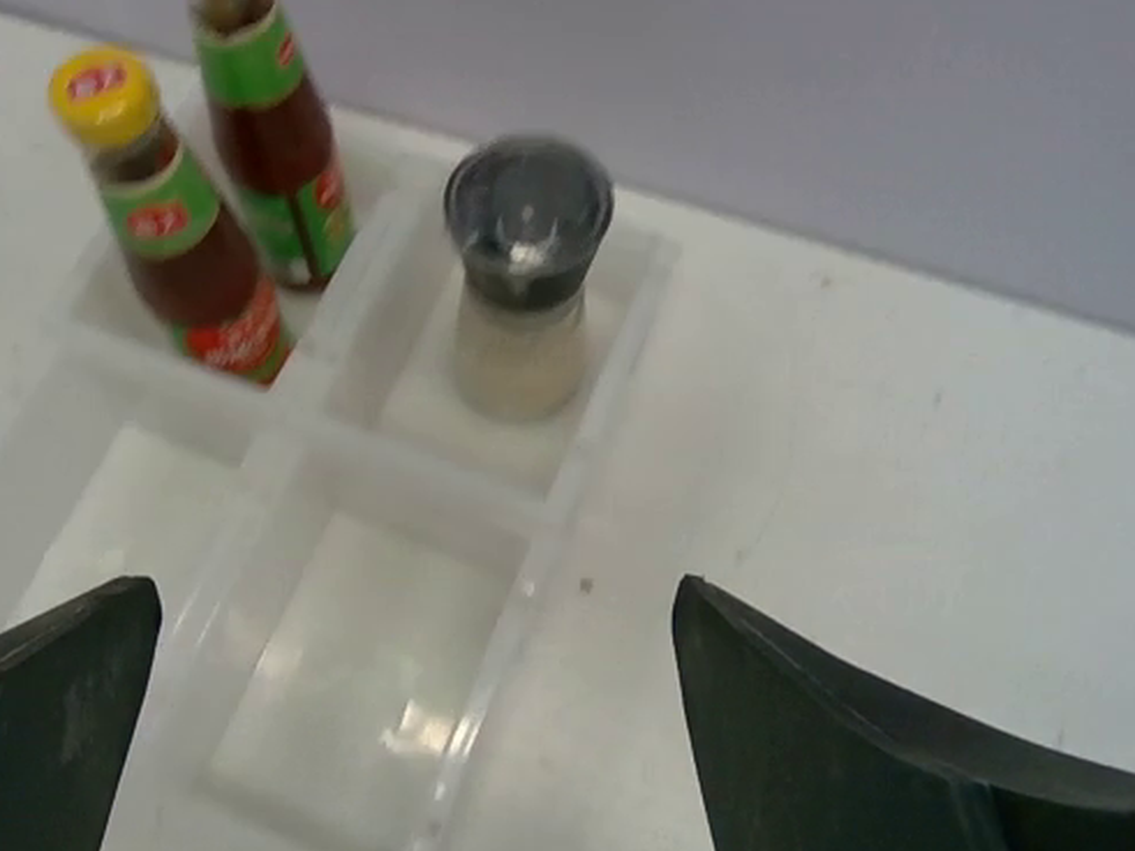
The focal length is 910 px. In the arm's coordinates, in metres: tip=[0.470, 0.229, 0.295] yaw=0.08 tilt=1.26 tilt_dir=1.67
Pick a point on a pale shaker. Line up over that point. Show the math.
Pale shaker: at (525, 278)
Spot straight below the gripper: (470, 738)
Gap right in the image: about 0.023 m
Gap up in the image: about 0.158 m
Image right, in the arm's axes = (cos(yaw), sin(yaw)) = (cos(0.08), sin(0.08)) = (0.997, 0.080)
Image up, in the arm's axes = (-sin(yaw), cos(yaw)) = (-0.080, 0.997)
Move = gap right * image right + gap up * image up = 0.023 * (0.997, 0.080) + 0.158 * (-0.080, 0.997) = (0.010, 0.159) m
Goal = tip + move = (0.470, 0.229) + (0.010, 0.159) = (0.480, 0.388) m
Length of the move = sqrt(0.010^2 + 0.159^2) = 0.159 m
Lined up already (within 0.02 m)? 0.159 >= 0.02, so no
